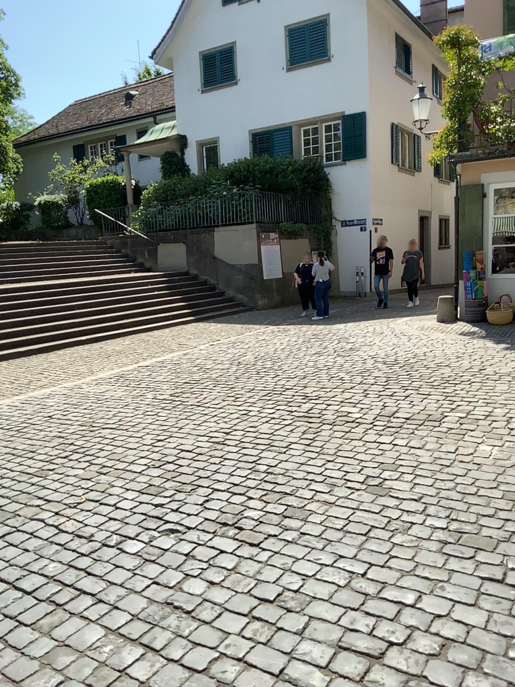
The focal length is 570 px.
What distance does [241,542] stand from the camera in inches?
124

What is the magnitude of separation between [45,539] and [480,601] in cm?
235

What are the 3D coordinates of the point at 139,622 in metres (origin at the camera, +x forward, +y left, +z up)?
(2.55, 0.53, -1.26)

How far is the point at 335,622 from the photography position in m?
2.42

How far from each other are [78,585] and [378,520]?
1.65 m

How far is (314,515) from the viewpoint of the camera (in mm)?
3393

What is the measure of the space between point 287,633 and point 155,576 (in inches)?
31.6

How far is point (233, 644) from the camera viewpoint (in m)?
2.35

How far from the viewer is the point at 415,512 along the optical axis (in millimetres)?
3309

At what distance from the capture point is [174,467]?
4.22 m

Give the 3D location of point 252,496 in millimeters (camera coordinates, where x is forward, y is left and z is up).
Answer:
(3656, 41, -994)

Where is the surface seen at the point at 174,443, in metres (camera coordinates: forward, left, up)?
(4.75, 0.70, -0.84)

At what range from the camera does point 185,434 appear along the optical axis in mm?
4926

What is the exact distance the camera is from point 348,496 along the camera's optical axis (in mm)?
3580

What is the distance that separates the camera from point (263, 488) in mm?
3770
